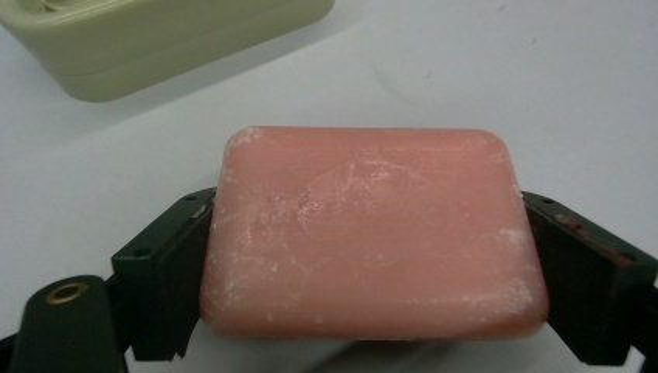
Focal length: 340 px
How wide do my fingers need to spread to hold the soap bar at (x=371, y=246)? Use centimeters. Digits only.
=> 4.5
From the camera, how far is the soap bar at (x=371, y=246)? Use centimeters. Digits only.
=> 6.7
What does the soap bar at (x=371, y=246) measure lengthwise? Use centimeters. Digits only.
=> 6.7
